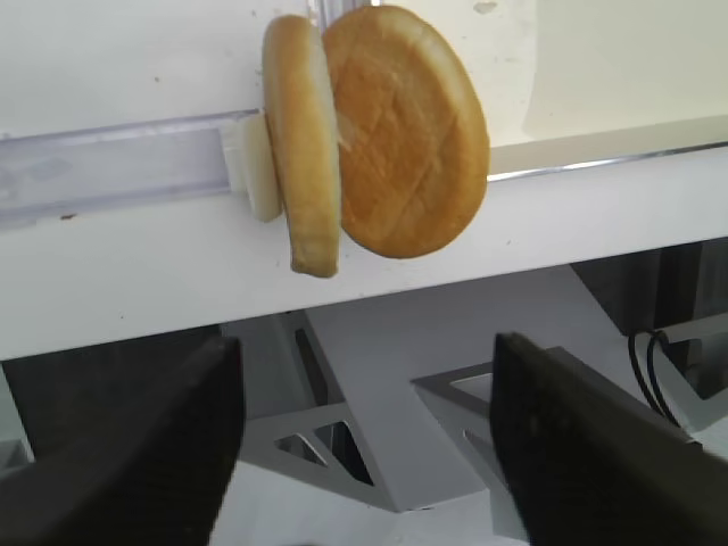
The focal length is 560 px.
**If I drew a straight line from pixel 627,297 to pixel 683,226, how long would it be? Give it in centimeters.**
Just about 97.1 centimeters.

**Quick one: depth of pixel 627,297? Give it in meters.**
Somewhere near 1.204 meters.

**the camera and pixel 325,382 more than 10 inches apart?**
Yes.

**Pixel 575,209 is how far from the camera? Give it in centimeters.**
Roughly 30.0 centimeters from the viewpoint.

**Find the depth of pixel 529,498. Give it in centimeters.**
The camera is 9.9 centimeters from pixel 529,498.

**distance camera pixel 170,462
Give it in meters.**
0.080 meters, roughly.

